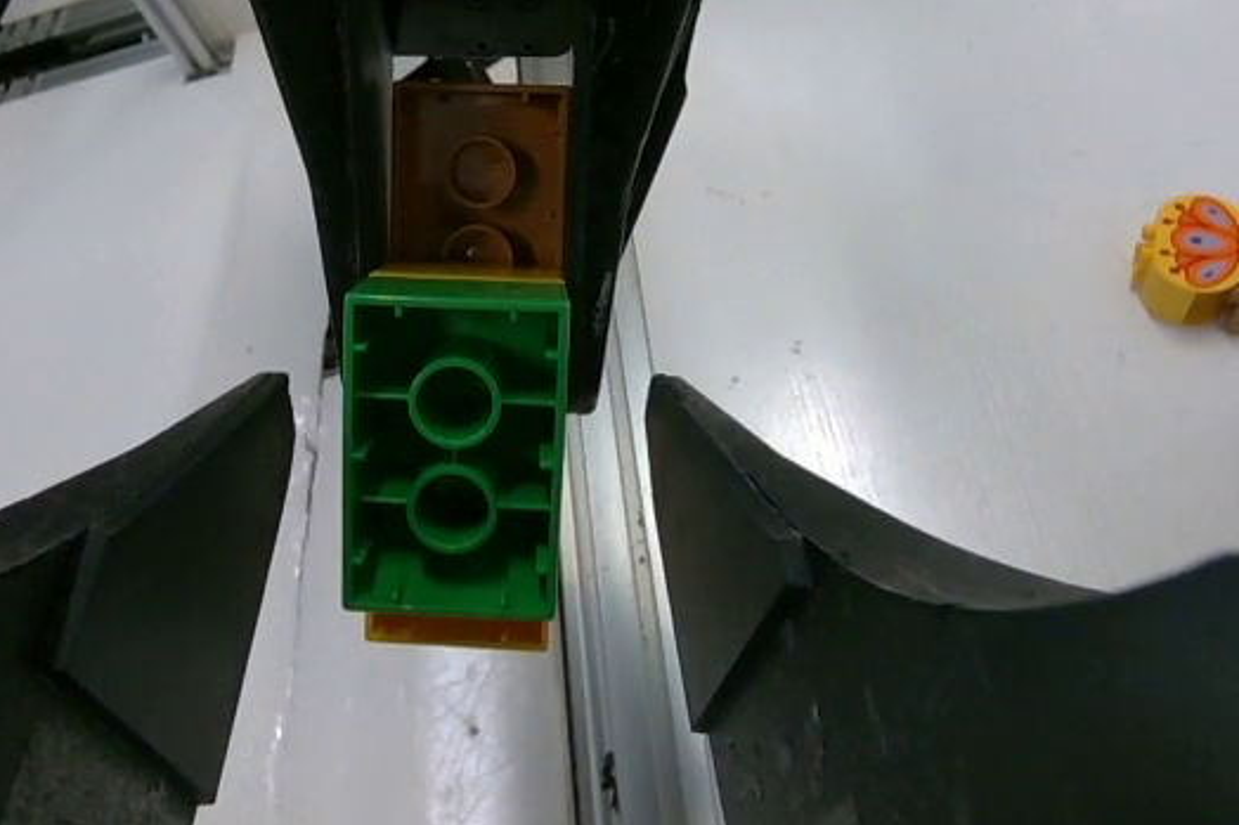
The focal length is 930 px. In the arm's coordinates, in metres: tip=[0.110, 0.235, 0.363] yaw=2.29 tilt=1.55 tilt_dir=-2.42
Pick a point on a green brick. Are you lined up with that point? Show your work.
Green brick: pixel (452, 374)
Going straight down, the gripper lands at: (466, 393)
Error right in the image ≈ 0.003 m
Error up in the image ≈ -0.006 m, after correcting for the viewing angle (in raw pixels, the point is above the landing spot)
Image right, in the arm's axes = (cos(yaw), sin(yaw)) = (cos(2.29), sin(2.29)) = (-0.659, 0.752)
Image up, in the arm's axes = (-sin(yaw), cos(yaw)) = (-0.752, -0.659)
Move = error right · image right + error up · image up = 0.003 · (-0.659, 0.752) + (-0.006) · (-0.752, -0.659) = (0.003, 0.006) m
New position = tip + move = (0.110, 0.235) + (0.003, 0.006) = (0.113, 0.241) m
Length of the move = √(0.003² + 0.006²) = 0.007 m
Lined up (within 0.02 m)? 0.007 < 0.02, so yes
